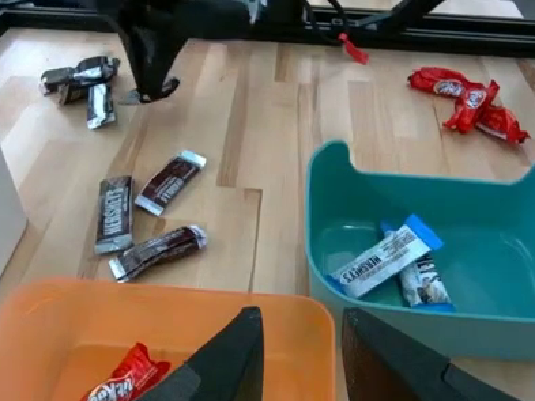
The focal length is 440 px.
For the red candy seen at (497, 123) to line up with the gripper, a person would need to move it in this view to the left.
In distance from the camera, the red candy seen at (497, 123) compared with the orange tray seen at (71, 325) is farther.
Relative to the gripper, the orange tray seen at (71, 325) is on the left.
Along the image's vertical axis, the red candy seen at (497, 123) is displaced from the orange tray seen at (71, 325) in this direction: up.
